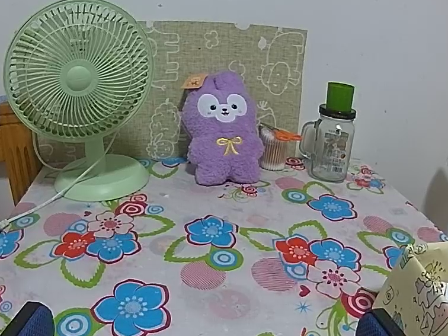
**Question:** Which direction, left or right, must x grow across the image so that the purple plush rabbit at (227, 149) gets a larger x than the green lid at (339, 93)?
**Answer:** Left

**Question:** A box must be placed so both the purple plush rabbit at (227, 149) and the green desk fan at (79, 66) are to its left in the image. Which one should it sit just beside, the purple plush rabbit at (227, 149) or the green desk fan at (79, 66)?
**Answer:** The purple plush rabbit

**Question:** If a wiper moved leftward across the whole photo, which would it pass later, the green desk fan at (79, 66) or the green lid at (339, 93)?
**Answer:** The green desk fan

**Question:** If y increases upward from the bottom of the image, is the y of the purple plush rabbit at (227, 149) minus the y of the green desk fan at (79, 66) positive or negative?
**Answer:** Negative

